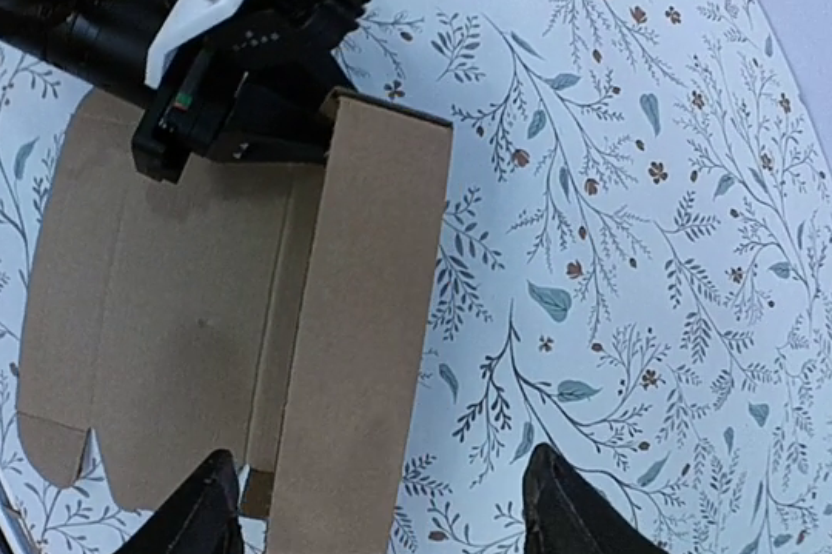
What about the cardboard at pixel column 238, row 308, within 500 millimetres of the jaw tips?
A) Yes B) No
A)
